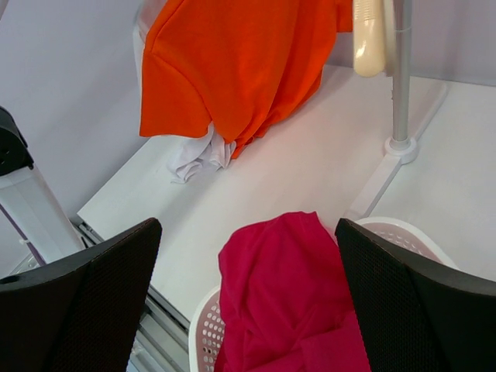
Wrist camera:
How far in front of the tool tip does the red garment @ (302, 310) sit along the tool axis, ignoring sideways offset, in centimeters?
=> The red garment @ (302, 310) is 3.2 cm ahead.
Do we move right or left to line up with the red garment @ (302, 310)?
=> Pretty sure it's right.
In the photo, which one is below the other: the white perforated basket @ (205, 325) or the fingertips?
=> The white perforated basket @ (205, 325) appears below the fingertips in the photo.
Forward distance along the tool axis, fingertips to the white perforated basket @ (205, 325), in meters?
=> I'd say 0.038 m.
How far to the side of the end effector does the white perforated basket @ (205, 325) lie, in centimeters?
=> 6.4 cm to the left, roughly.
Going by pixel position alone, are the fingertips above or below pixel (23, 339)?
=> The fingertips appear above pixel (23, 339) in the photo.
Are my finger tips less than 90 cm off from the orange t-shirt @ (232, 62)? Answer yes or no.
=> Yes
